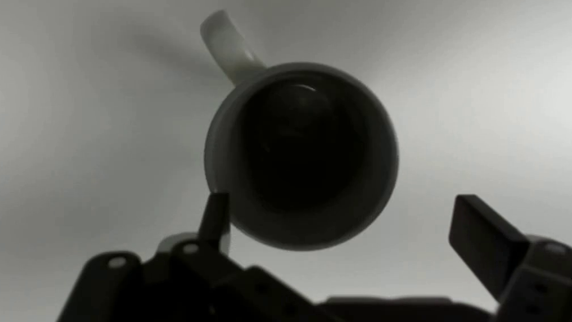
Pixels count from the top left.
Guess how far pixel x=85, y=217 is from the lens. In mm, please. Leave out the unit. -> 317
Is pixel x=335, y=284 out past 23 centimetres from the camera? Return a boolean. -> True
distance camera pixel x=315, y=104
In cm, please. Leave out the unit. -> 27.6
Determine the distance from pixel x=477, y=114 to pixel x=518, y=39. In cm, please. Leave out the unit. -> 5.4
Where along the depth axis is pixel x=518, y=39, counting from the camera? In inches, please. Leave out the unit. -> 11.0
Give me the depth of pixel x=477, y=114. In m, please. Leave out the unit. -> 0.292
